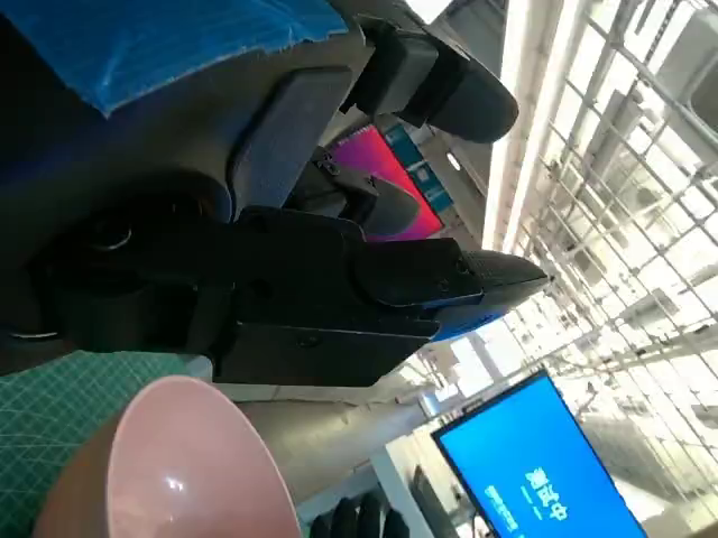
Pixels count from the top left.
**The point at (181,450) or the point at (511,511), farther from camera?**
point at (511,511)

**The point at (46,367) or the point at (511,520), farther from camera?**
point at (511,520)

**The point at (199,502) or the point at (511,415), farther from camera?**
point at (511,415)

**distance from camera to the point at (191,481) (cm)? No need to be exact. Digits only.**
36

**How far are the point at (511,415) and the point at (46,367) from each other (cm)? No need to be exact. Digits only.**
111

**Find the real distance, not the image one, between the point at (191,481) and the point at (181,450). Answer in cm. No need to be exact. Digits only.**
3

**Between the point at (511,520) and the point at (199,502), how far is it (cm)? No need to be exact. Digits only.**
104

